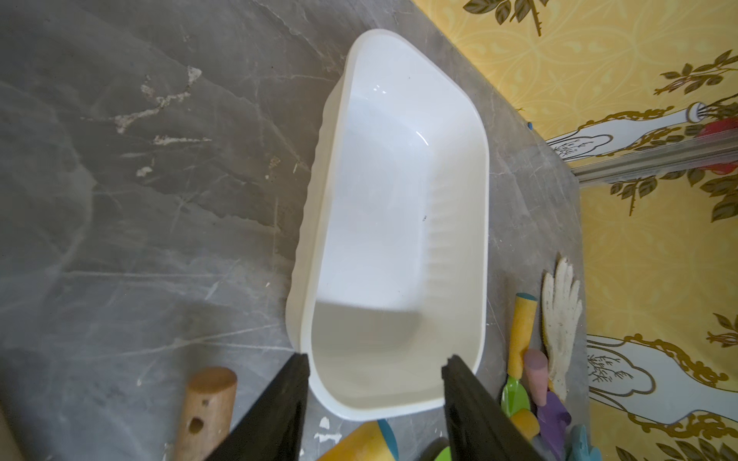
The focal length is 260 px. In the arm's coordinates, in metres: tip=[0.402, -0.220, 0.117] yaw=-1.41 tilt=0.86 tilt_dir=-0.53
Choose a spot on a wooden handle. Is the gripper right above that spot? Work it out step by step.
Wooden handle: at (211, 386)
Going straight down, the gripper lands at: (276, 320)
Error right in the picture ≈ -0.043 m
Error up in the picture ≈ -0.019 m
Picture right, in the arm's axes = (cos(yaw), sin(yaw)) = (cos(-1.41), sin(-1.41)) = (0.160, -0.987)
Picture up, in the arm's axes = (-sin(yaw), cos(yaw)) = (0.987, 0.160)
Move = error right × picture right + error up × picture up = -0.043 × (0.160, -0.987) + (-0.019) × (0.987, 0.160) = (-0.026, 0.039) m
Goal = tip + move = (0.402, -0.220) + (-0.026, 0.039) = (0.376, -0.181) m
Distance to move = √((-0.026)² + 0.039²) = 0.047 m
Lined up (within 0.02 m)? 0.047 ≥ 0.02, so no
